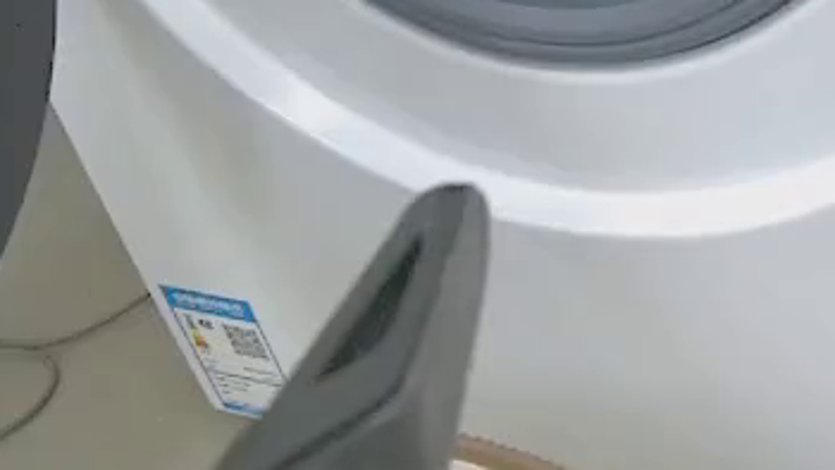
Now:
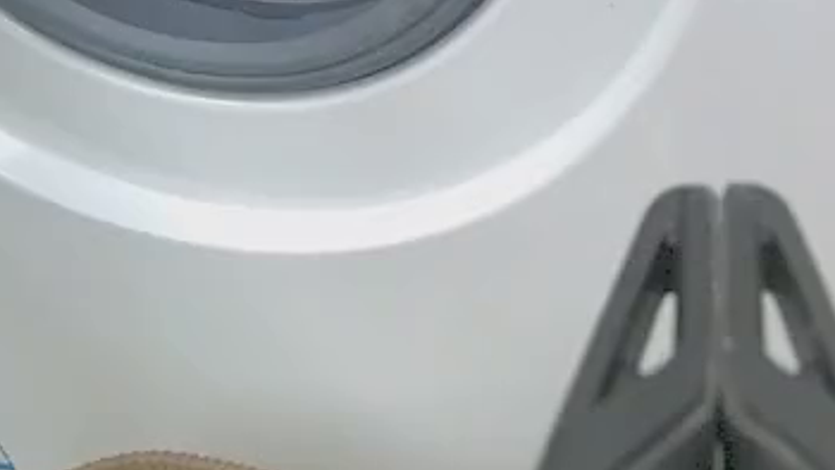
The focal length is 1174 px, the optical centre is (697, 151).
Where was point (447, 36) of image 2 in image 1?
[789, 5]
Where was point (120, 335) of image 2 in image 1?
hidden
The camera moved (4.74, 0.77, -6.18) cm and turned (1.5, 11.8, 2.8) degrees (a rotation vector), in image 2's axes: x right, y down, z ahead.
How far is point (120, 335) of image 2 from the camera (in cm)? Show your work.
In image 1: hidden, so can't triangulate
Depth: about 62.9 cm
